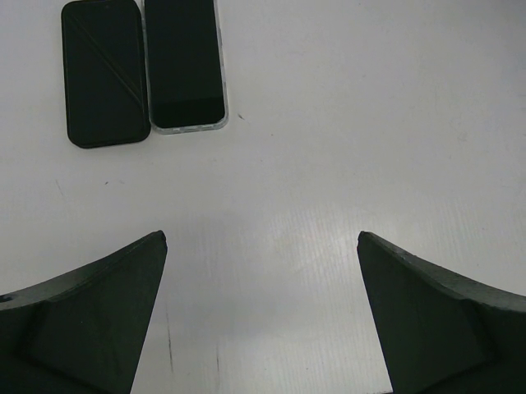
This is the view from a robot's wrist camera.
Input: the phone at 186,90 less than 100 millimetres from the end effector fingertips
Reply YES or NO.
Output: NO
